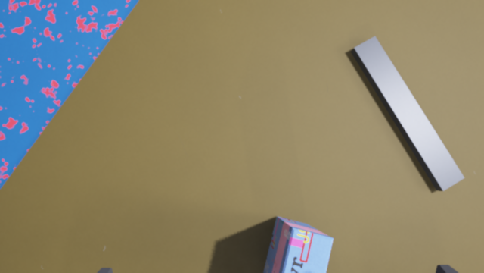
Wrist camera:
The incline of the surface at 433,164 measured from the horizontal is 0 deg.
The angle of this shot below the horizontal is 83 deg.
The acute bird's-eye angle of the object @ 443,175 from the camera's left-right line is 60 deg.
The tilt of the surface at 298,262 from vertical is 90 deg.
